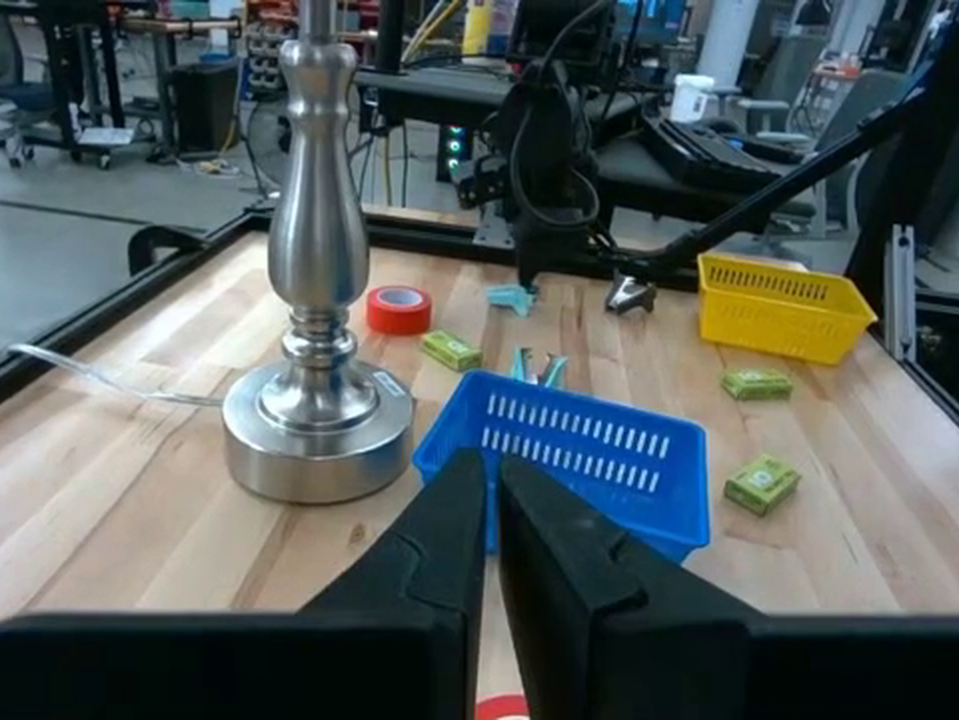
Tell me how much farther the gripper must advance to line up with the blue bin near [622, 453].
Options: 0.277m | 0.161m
0.277m
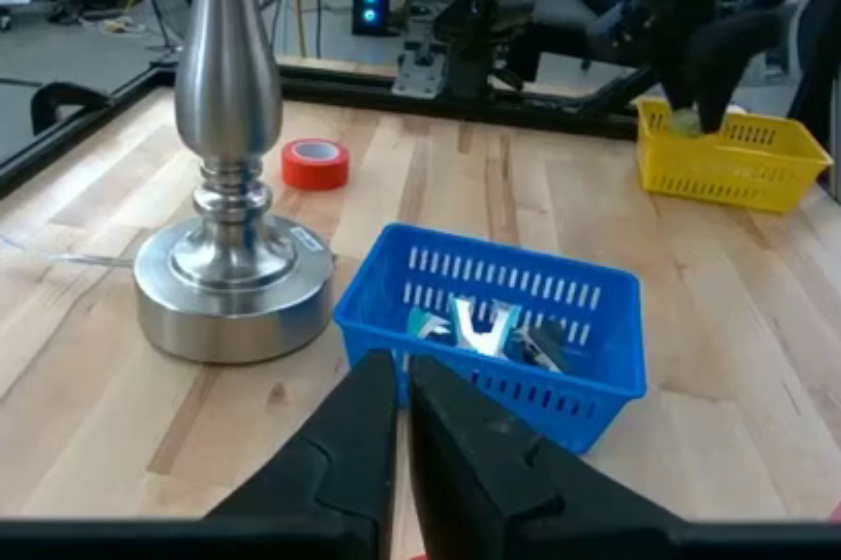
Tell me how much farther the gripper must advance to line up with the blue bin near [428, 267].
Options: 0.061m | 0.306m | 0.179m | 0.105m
0.306m
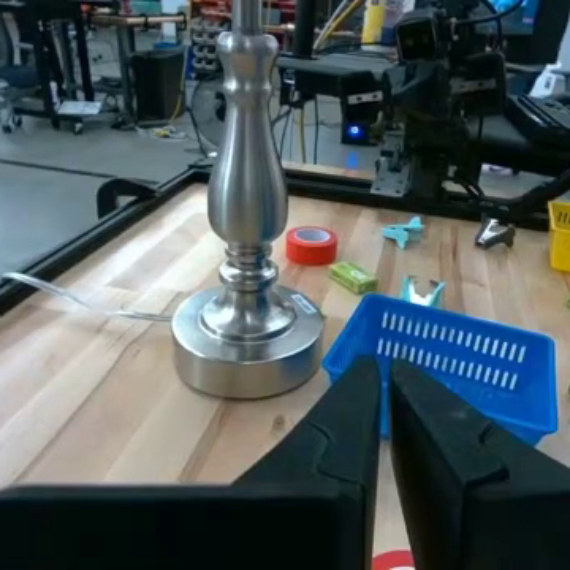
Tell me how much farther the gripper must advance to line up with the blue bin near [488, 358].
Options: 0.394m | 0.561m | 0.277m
0.277m
